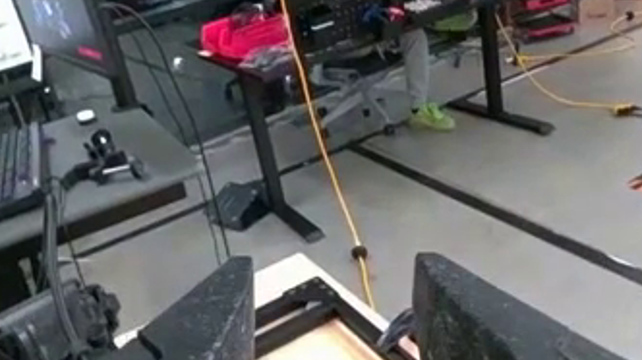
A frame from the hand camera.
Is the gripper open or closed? The gripper is open, with a wide gap between its two jaws.
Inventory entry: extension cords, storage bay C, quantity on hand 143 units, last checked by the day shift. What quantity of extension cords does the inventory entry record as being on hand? 143 units
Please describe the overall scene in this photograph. The photograph shows a workspace with a grey floor, desks with dark legs, and cables running through the area. A person's lower leg and bright yellow-green shoe are visible beneath a desk in the background. Two dark gripper jaws extend into the foreground.
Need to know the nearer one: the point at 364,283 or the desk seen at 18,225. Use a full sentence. Comparing the point at 364,283 with the desk seen at 18,225, the nearer to the camera is the desk seen at 18,225.
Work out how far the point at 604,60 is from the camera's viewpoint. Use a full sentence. From the lens, the point at 604,60 is about 14.0 feet away.
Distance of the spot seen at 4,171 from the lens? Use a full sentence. From the look of it, the spot seen at 4,171 is 3.7 feet from the camera.
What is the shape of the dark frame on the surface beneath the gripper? The visible part of the frame is angular, with straight sides that meet at a corner.
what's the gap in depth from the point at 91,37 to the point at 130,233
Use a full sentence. Seen from the camera, the point at 130,233 lies further off than the point at 91,37 by about 7.2 feet.
